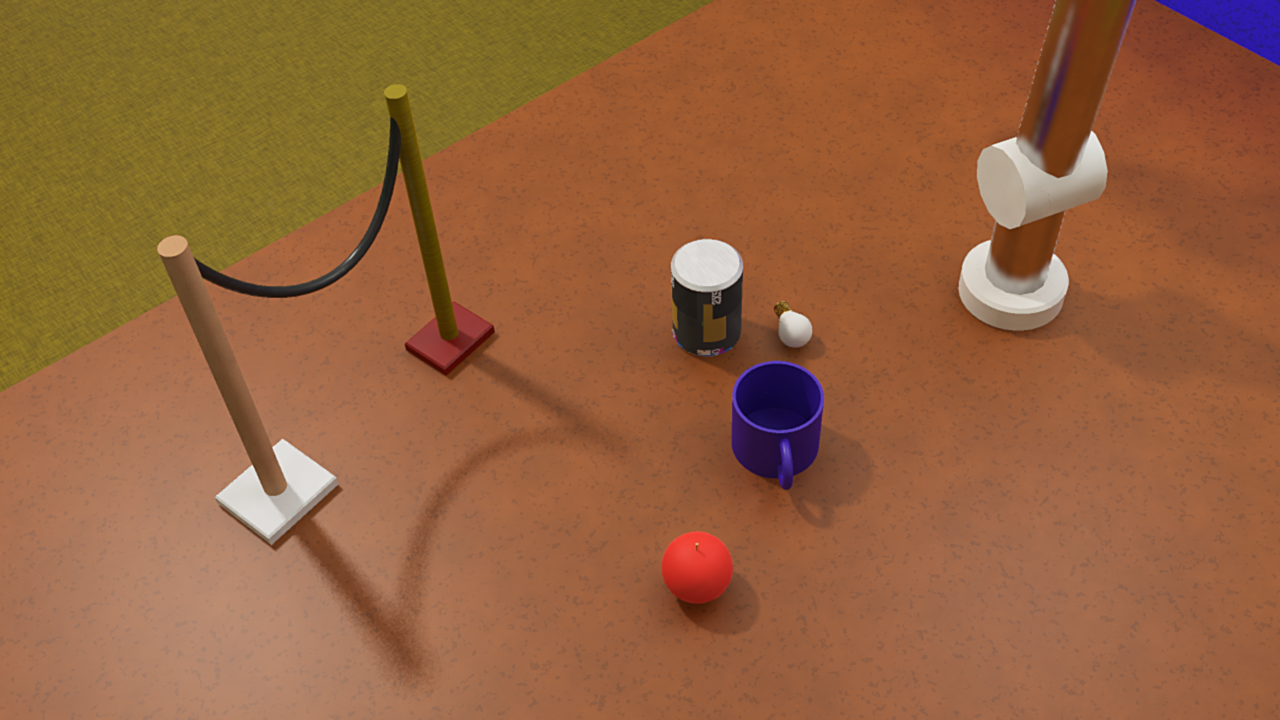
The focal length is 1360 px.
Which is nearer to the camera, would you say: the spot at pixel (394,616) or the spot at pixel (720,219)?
the spot at pixel (394,616)
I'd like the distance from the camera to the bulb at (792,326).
1.43 metres
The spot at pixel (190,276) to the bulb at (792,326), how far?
0.62 metres
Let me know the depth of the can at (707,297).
1.37 metres
